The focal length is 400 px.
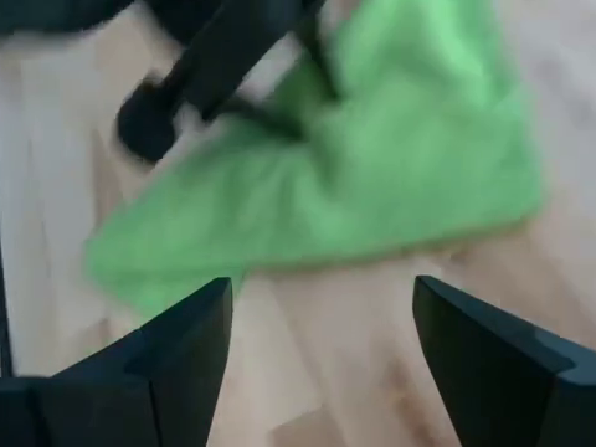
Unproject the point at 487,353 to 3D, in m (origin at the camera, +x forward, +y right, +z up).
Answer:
(0.074, 0.034, -0.023)

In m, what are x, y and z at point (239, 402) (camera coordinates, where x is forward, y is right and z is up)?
(0.250, -0.037, -0.112)

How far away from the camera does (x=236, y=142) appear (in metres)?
0.323

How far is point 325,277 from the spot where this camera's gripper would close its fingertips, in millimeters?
154

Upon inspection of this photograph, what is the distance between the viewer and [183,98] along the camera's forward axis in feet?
0.756

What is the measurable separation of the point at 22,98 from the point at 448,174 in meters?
0.456

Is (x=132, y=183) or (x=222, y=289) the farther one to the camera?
(x=132, y=183)

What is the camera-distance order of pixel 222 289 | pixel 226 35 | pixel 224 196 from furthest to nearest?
pixel 224 196
pixel 226 35
pixel 222 289

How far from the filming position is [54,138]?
39.9 centimetres

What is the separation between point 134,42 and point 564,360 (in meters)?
0.459

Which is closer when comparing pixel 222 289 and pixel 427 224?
pixel 222 289

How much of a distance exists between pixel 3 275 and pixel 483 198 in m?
0.399

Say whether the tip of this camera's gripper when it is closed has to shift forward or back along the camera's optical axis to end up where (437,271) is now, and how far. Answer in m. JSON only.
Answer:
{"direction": "forward", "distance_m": 0.133}

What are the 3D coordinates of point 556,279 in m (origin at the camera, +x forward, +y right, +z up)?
(0.222, 0.141, -0.031)

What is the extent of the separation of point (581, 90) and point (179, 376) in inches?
11.52

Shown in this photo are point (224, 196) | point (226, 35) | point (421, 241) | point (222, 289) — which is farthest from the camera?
point (224, 196)

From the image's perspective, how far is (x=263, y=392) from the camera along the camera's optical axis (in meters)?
0.248

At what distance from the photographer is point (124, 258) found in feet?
1.042

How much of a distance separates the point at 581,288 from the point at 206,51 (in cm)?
23.5

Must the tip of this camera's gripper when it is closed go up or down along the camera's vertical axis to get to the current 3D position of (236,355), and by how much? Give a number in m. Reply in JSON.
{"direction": "down", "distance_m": 0.067}

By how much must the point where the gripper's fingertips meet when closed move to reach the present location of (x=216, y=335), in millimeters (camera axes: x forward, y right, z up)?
(-21, -25, -6)

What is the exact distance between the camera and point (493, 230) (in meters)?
0.241

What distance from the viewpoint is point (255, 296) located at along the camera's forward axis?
272 mm

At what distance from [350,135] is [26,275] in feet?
0.987

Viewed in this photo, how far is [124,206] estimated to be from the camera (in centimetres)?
33.7

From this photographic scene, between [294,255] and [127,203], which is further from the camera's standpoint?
[127,203]

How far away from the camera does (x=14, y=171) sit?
0.400 m
